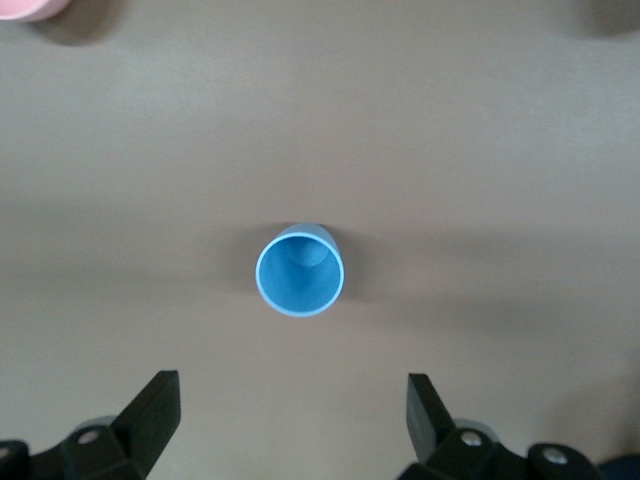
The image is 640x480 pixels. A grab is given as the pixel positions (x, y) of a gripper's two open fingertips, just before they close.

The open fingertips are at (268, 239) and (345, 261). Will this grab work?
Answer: Yes

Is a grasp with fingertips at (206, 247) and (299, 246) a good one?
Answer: No

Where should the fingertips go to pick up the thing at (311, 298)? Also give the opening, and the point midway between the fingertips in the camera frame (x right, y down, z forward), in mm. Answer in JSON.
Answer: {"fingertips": [[270, 235], [346, 256]], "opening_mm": 90, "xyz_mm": [-16, 5, 442]}

